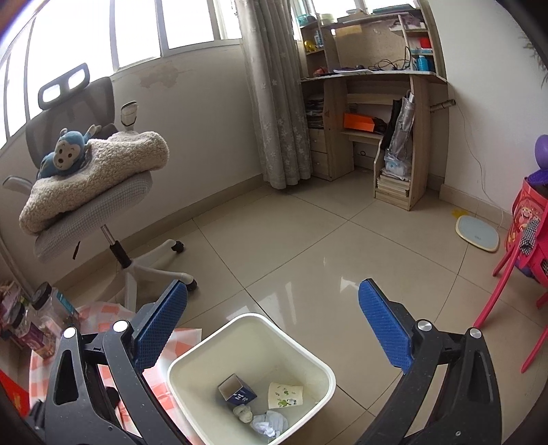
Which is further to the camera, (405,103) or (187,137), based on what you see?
(187,137)

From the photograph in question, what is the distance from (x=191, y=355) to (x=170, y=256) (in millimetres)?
809

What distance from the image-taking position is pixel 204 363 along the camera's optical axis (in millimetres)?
324

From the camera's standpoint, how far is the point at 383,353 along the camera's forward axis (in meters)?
0.459

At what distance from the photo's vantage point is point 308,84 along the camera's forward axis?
1.175 metres

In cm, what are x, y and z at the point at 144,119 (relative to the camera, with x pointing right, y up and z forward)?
(-74.4, 59.5, 93.4)

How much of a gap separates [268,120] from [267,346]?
43.06 inches

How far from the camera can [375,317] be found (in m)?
0.086

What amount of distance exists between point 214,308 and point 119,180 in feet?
1.751

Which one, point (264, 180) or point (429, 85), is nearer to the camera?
point (429, 85)

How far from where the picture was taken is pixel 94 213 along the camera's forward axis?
0.400 metres

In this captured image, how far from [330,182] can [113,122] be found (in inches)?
52.49

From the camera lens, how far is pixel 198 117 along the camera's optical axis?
1115 mm

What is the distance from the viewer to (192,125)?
1.117 metres

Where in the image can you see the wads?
(269, 423)

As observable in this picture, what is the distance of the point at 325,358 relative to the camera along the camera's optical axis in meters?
0.497

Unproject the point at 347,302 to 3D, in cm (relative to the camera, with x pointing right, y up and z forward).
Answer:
(24.3, -26.0, 63.7)

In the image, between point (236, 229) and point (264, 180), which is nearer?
point (236, 229)
